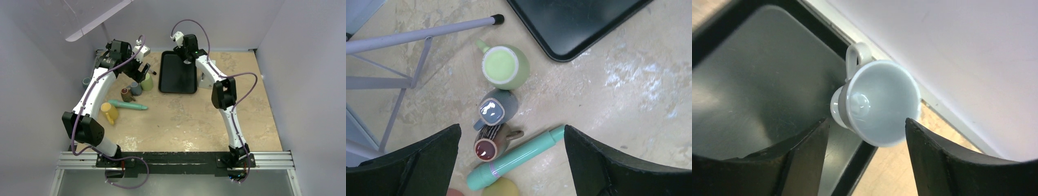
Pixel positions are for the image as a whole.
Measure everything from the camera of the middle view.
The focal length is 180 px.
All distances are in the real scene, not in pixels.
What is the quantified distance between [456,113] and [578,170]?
0.33m

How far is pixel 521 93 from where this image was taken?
36.8 cm

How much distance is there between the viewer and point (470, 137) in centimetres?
38.9

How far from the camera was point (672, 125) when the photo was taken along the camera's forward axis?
13.58 inches

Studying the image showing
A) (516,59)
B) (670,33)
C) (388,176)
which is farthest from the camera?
(670,33)

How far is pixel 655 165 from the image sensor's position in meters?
0.07

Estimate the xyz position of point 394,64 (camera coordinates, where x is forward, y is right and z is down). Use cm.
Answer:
(38.9, -28.7, -7.8)

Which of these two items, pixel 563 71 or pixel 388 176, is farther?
pixel 563 71

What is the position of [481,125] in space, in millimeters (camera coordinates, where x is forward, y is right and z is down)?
(319, -73, 48)

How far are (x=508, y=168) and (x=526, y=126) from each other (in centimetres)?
9.1

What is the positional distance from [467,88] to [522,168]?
0.21 metres

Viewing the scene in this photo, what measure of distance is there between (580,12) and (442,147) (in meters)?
0.34

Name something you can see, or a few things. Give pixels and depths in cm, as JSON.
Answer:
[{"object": "teal cylinder", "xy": [517, 158], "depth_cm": 34.9}, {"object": "thin metal stand leg", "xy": [427, 33], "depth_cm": 24.7}, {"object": "green mug", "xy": [502, 67], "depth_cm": 26.4}, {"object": "blue-grey mug", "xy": [495, 111], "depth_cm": 28.6}, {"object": "brown striped mug", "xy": [488, 145], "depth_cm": 29.4}]

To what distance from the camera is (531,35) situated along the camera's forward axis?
0.35 metres

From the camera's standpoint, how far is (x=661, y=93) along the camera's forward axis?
0.34m

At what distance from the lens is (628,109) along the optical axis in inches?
13.78

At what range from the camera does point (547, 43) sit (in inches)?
13.76

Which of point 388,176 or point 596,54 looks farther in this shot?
point 596,54
